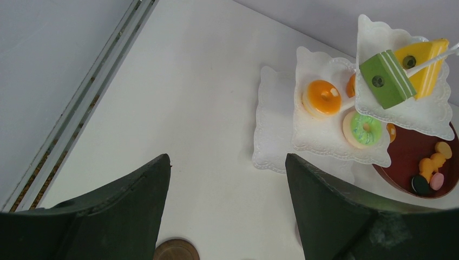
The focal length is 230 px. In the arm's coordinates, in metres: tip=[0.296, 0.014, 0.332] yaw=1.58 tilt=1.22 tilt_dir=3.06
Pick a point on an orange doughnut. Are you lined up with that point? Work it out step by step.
Orange doughnut: at (321, 97)
Going straight down, the gripper lands at: (189, 192)
Gap right in the image ≈ 0.197 m
Gap up in the image ≈ 0.144 m
Image right, in the arm's axes = (cos(yaw), sin(yaw)) = (cos(1.58), sin(1.58)) = (-0.009, 1.000)
Image up, in the arm's axes = (-sin(yaw), cos(yaw)) = (-1.000, -0.009)
Move = gap right × image right + gap up × image up = 0.197 × (-0.009, 1.000) + 0.144 × (-1.000, -0.009) = (-0.146, 0.196) m
Goal = tip + move = (0.296, 0.014) + (-0.146, 0.196) = (0.150, 0.210) m
Distance to move = √((-0.146)² + 0.196²) = 0.244 m
Lined up (within 0.02 m)? 0.244 ≥ 0.02, so no
